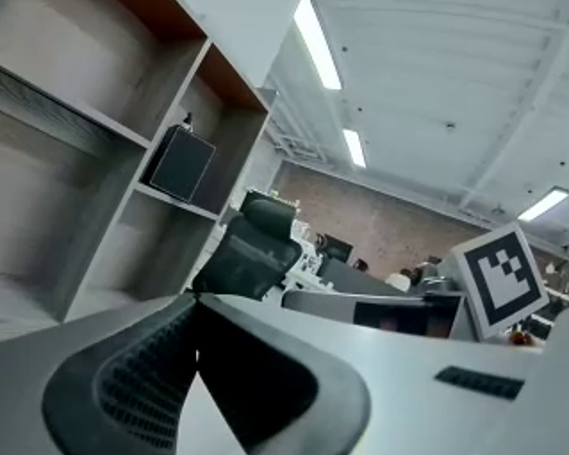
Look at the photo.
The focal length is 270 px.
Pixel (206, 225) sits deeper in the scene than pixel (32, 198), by 1 ft.
